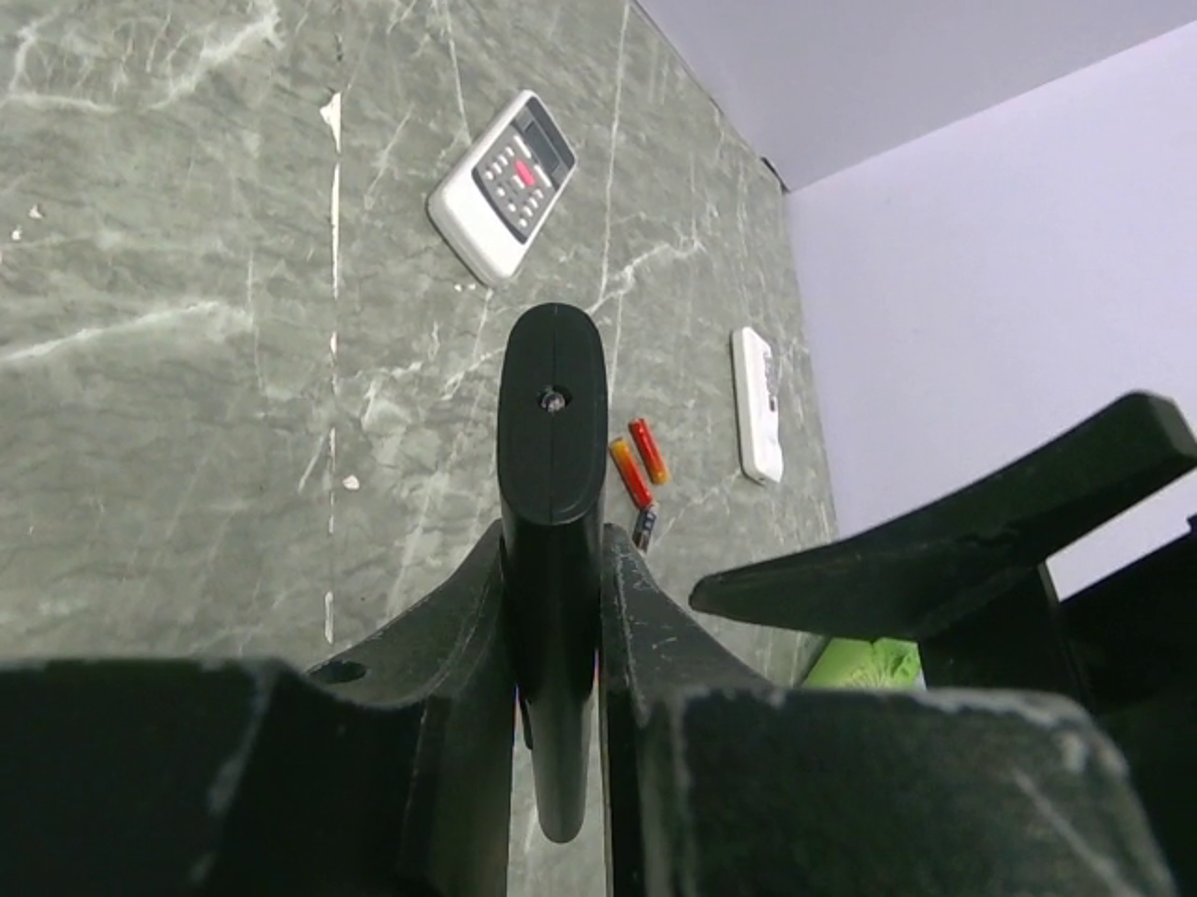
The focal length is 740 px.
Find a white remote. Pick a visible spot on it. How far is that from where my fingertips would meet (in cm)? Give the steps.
Where the fingertips would meet: at (567, 540), depth: about 14.9 cm
White remote: at (496, 197), depth: about 37.0 cm
Forward = object depth - fingertip depth = 37.0 - 14.9 = 22.1 cm
Right of the fingertips: about -4.5 cm
Down from the fingertips: about -14.8 cm
Total distance = sqrt(forward^2 + right^2 + down^2) = sqrt(22.1^2 + (-4.5)^2 + (-14.8)^2) = 27.0 cm
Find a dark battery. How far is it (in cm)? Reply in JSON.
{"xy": [646, 522], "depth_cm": 43.6}
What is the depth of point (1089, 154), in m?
0.71
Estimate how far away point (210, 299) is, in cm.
25.0
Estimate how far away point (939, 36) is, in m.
0.69
